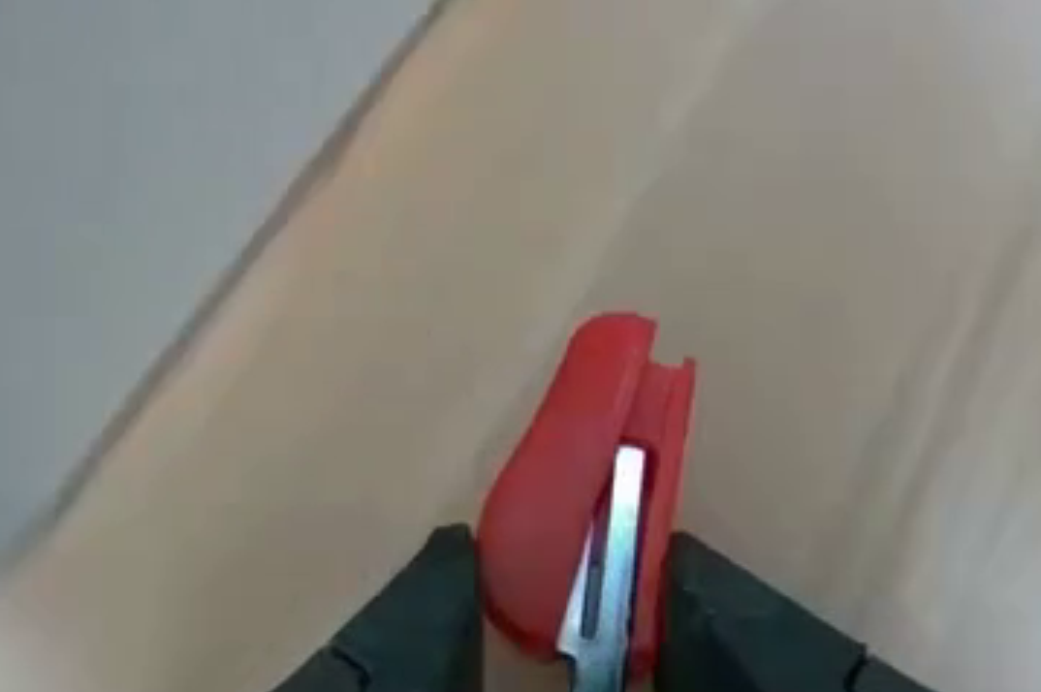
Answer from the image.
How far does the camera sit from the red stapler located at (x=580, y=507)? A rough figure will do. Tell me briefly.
The estimated depth of the red stapler located at (x=580, y=507) from the camera is 10 cm.
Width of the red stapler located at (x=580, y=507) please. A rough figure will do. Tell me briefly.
To fit around the red stapler located at (x=580, y=507), the fingers should spread 2 cm.
